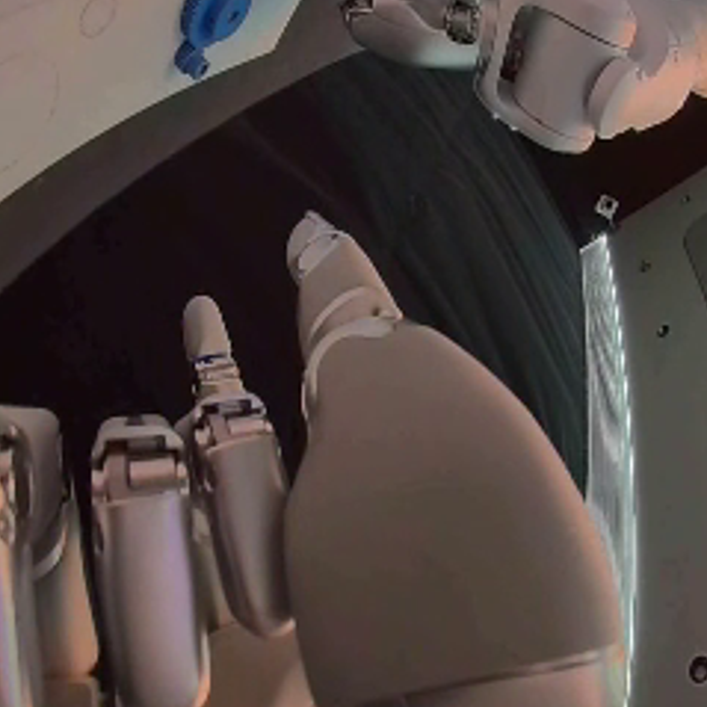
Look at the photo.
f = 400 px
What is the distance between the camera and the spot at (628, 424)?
Relative to the camera, the spot at (628, 424) sits at a depth of 158cm.
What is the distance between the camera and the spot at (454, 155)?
Relative to the camera, the spot at (454, 155) sits at a depth of 166cm.
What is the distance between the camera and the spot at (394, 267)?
Relative to the camera, the spot at (394, 267) sits at a depth of 107cm.
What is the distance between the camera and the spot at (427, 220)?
Relative to the camera, the spot at (427, 220) sits at a depth of 128cm.
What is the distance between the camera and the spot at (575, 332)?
Relative to the camera, the spot at (575, 332) sits at a depth of 207cm.
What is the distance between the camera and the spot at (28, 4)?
Relative to the camera, the spot at (28, 4) sits at a depth of 11cm.
